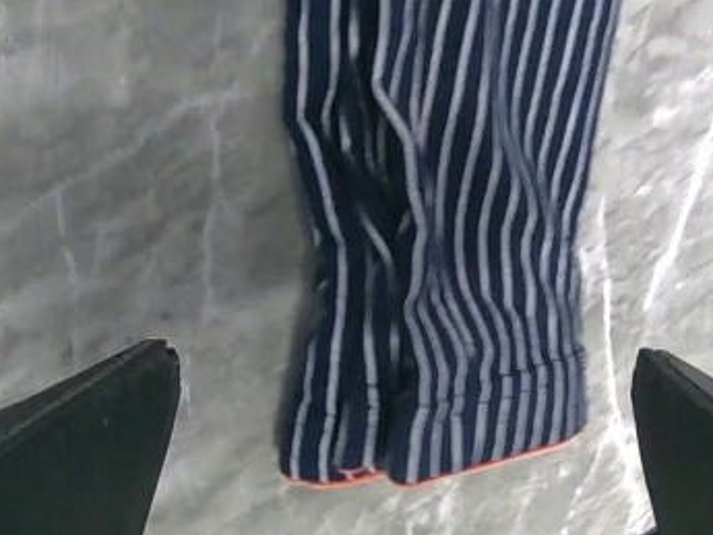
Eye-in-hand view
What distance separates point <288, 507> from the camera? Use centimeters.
around 22.2 centimeters
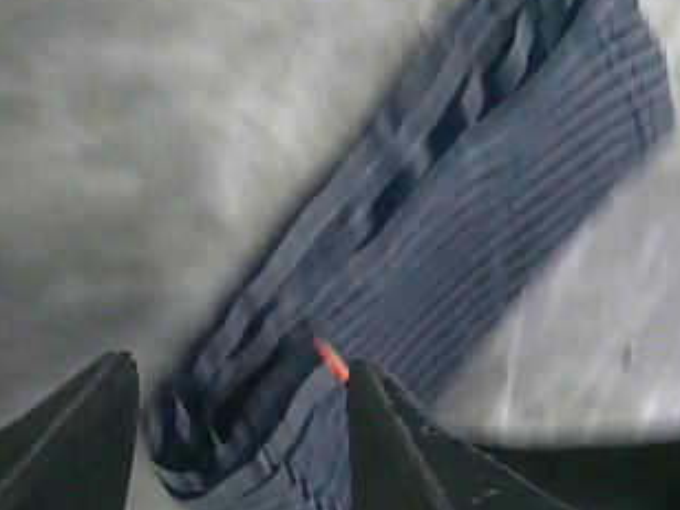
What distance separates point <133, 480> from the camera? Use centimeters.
around 20.5 centimeters
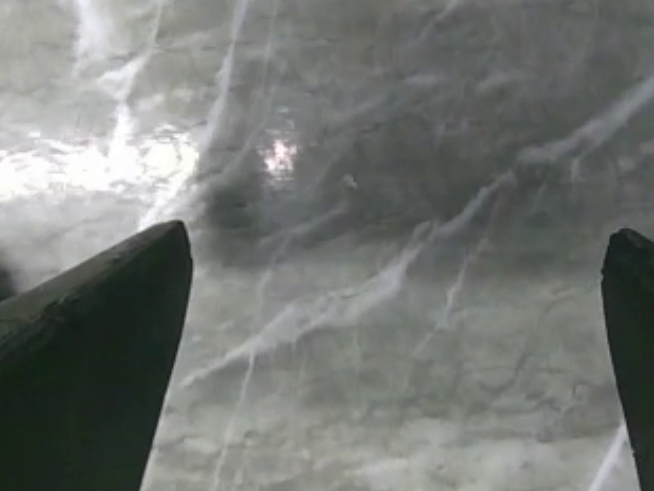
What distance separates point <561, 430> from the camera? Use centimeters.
around 17.9 centimeters
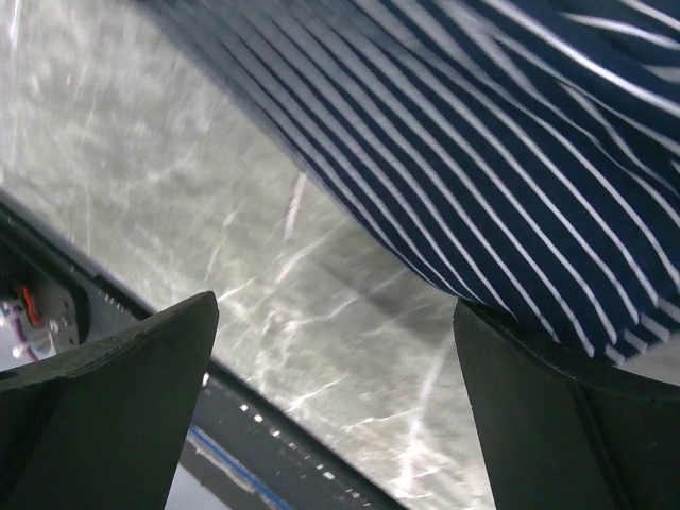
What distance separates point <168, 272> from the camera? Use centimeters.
around 23.9 centimeters
